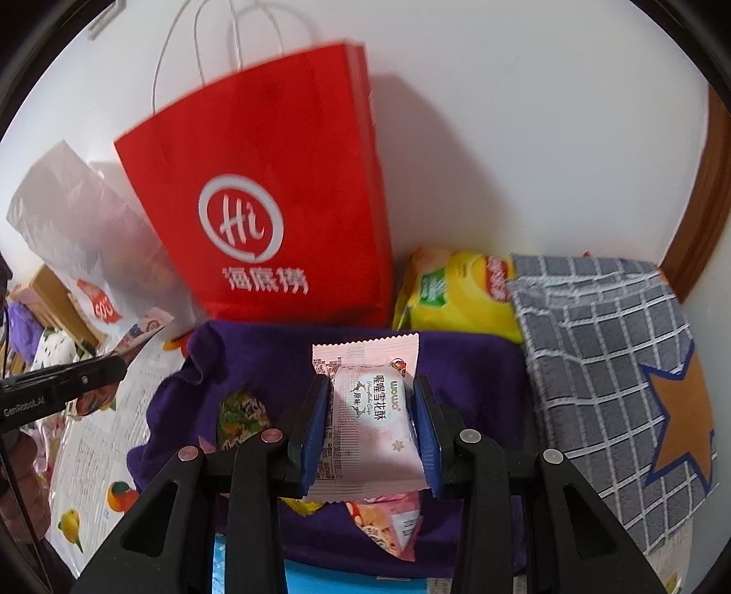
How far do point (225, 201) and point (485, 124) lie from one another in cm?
24.4

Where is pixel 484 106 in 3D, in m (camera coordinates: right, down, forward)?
(0.106, -0.192, 0.198)

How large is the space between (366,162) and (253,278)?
6.13 inches

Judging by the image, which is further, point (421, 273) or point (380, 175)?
point (421, 273)

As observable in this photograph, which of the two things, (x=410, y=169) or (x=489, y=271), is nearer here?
(x=410, y=169)

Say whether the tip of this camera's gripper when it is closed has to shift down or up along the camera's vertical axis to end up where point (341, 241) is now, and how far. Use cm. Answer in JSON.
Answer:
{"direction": "up", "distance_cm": 8.8}

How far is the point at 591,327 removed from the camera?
230 mm

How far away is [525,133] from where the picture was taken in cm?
20.8

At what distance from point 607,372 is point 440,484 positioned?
0.255m

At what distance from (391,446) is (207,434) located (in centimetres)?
23.5

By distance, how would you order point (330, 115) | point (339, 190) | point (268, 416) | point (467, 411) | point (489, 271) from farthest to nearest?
point (489, 271) → point (268, 416) → point (467, 411) → point (339, 190) → point (330, 115)

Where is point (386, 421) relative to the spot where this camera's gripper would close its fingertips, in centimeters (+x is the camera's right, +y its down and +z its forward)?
(0.5, 0.4, -3.1)

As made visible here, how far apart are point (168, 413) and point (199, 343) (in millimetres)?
90

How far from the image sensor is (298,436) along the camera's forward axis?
0.251 feet

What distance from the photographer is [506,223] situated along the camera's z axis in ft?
0.957

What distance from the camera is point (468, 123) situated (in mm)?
215

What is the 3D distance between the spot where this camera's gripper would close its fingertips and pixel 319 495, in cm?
5.7

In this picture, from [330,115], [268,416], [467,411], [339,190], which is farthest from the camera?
[268,416]

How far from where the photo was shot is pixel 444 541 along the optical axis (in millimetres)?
155

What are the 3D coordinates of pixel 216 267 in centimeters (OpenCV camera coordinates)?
(-15.5, -4.3, 25.0)

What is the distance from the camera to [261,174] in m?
0.168

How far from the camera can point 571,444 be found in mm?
148

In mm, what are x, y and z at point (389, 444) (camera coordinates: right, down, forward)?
(6, 48, 93)

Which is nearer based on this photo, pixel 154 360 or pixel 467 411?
pixel 467 411

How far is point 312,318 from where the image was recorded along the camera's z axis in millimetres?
279

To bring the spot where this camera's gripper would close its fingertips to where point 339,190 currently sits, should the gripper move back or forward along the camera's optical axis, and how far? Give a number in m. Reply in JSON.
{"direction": "forward", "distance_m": 0.042}

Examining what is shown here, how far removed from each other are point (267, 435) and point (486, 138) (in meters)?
0.293
